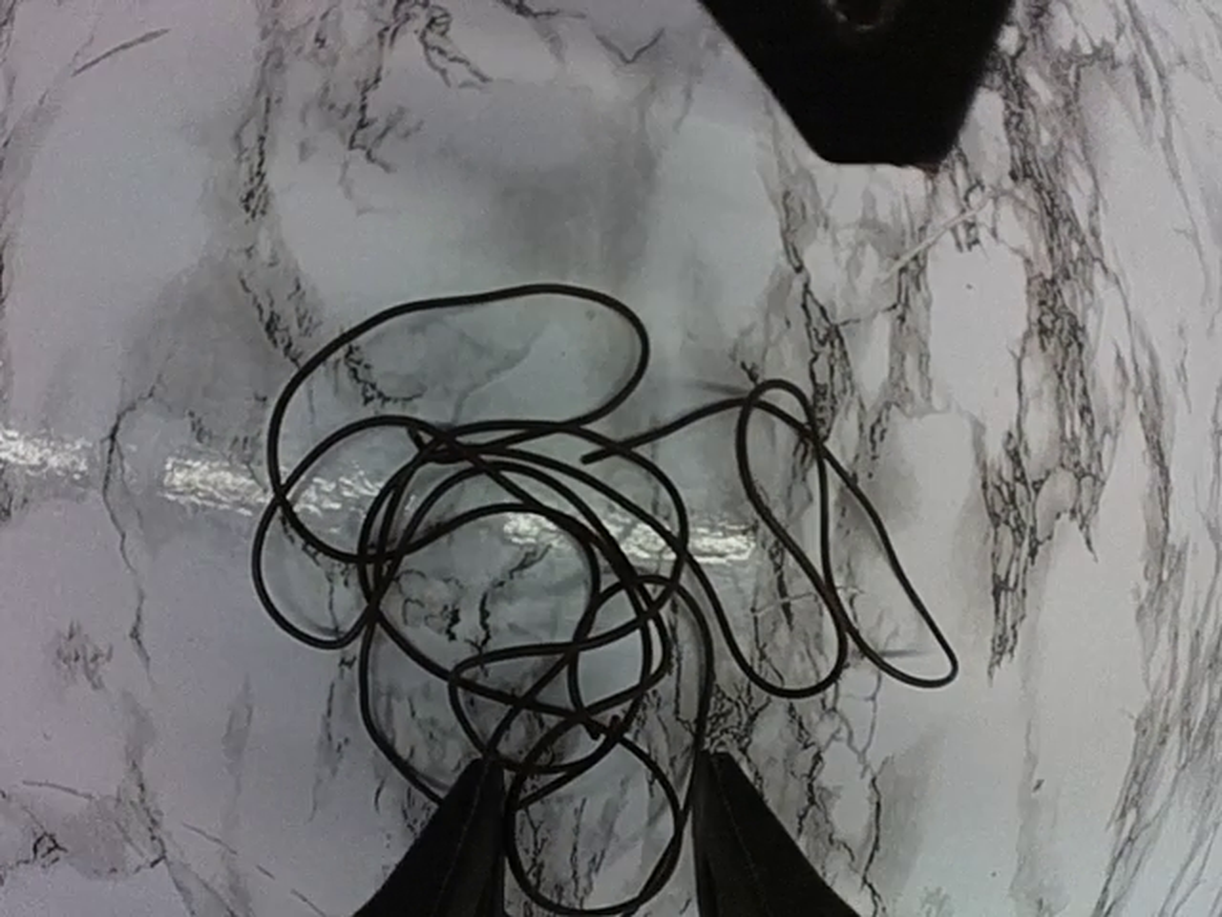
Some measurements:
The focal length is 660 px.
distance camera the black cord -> approximately 0.133 m
